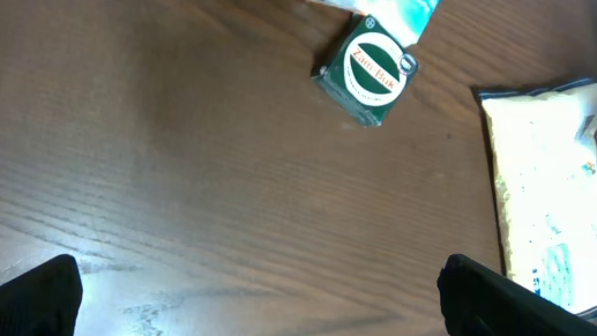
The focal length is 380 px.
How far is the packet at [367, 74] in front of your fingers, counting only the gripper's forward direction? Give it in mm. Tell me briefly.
That'd be 208 mm.
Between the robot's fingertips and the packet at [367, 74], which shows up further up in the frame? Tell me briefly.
The packet at [367, 74] is further up in the frame.
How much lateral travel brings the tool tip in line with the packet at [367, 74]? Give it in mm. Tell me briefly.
I'd say 85 mm to the right.
